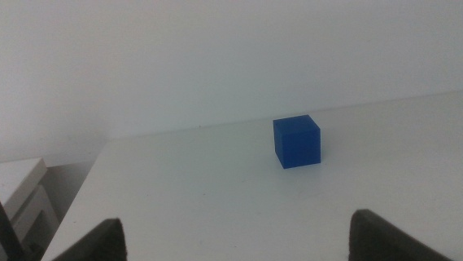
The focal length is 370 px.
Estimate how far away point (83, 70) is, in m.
0.607
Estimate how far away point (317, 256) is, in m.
0.348
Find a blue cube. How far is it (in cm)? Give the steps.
Position in the image: (296, 130)
Opposite edges: (294, 117), (301, 165)
Size in the image = sqrt((301 - 294)^2 + (165 - 117)^2) = 49 px
Physical size: about 6.7 cm
Distance = focal length * physical size / size in the image = 370 * 6.7 / 49 = 50.6 cm
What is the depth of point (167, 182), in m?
0.511
